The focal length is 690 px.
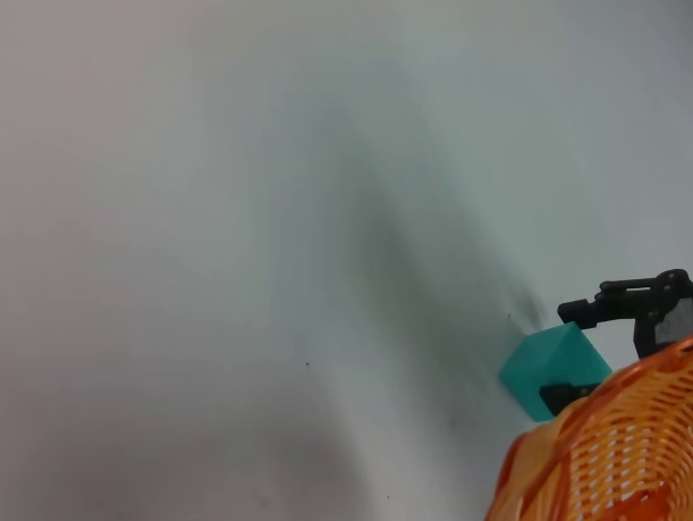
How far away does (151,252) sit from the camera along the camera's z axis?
31.1 cm

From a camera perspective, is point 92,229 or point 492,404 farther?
point 492,404

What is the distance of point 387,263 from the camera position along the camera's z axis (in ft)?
1.169

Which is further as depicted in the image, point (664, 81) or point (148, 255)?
point (664, 81)

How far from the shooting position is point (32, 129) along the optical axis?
30.1cm

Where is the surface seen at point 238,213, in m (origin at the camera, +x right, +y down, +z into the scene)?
(-0.051, -0.022, 0.330)

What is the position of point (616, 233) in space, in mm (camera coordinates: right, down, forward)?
(162, -16, 419)

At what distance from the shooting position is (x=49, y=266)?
293 mm

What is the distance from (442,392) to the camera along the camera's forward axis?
1.167 feet

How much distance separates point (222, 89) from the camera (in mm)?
338

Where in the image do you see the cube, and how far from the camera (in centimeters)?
(543, 367), 34.7 centimeters

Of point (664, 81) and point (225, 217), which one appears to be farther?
point (664, 81)

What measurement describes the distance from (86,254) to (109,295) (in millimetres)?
20

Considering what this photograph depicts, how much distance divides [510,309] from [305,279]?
0.392 ft

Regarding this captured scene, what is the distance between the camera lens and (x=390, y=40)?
1.250 feet

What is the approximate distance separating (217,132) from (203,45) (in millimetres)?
43

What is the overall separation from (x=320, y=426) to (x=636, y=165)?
0.858 feet

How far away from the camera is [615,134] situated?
17.09 inches
